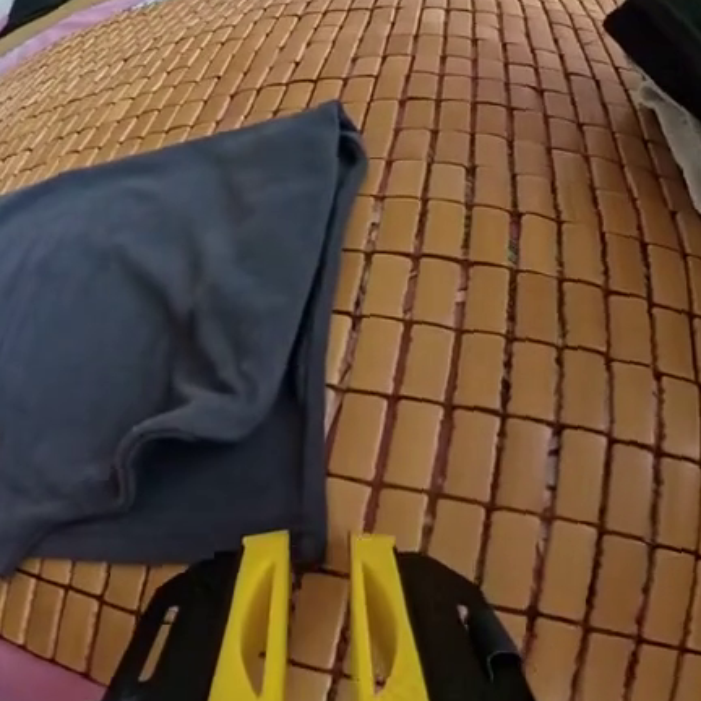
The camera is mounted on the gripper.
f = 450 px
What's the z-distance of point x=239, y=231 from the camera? 24.4 cm
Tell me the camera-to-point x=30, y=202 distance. 32.5 cm
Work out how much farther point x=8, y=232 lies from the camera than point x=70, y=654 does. 16.4 cm
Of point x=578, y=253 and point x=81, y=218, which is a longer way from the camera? point x=81, y=218
